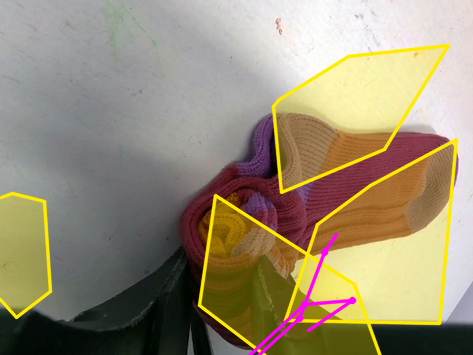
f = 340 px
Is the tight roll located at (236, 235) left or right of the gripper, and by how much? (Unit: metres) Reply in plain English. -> I need to move sideways to line up with the tight roll located at (236, 235), and the move is 0.006 meters right.
